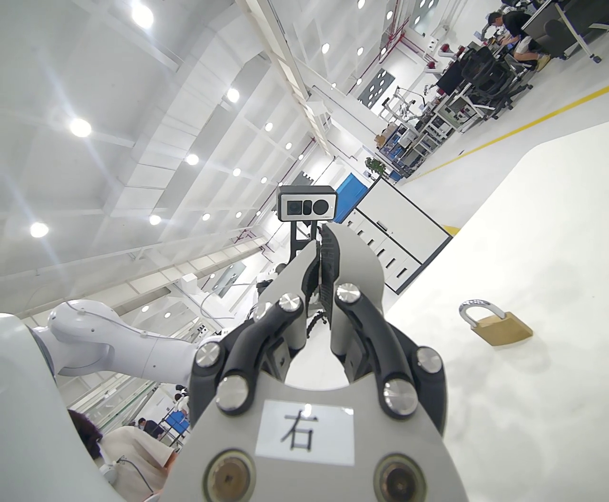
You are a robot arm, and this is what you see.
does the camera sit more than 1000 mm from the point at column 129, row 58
Yes.

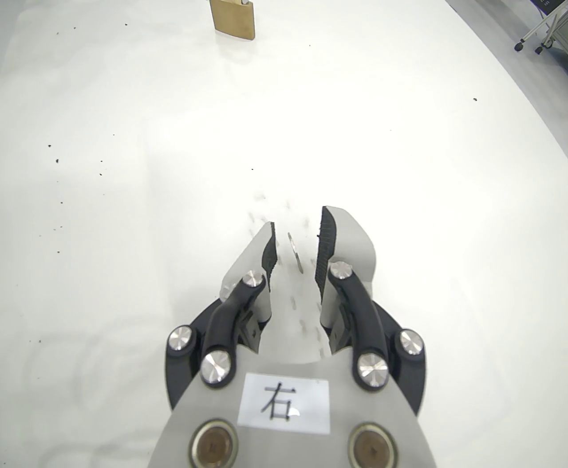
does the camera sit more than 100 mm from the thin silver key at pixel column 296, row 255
Yes.

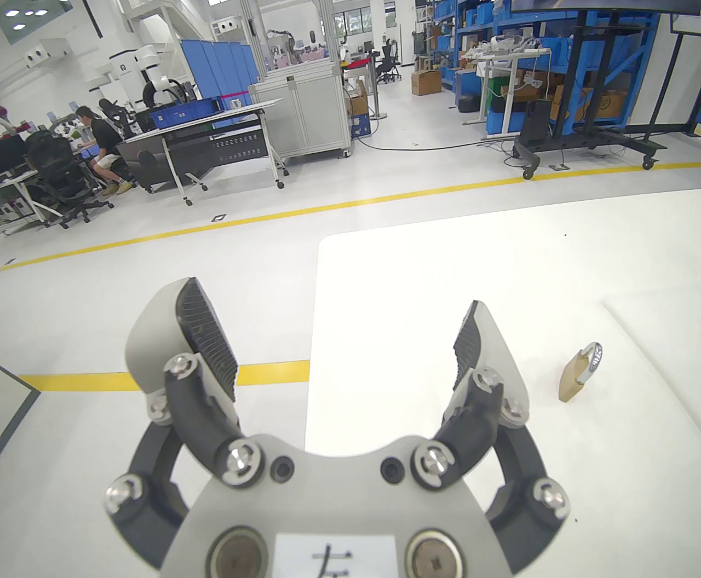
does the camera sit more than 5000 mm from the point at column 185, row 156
No.

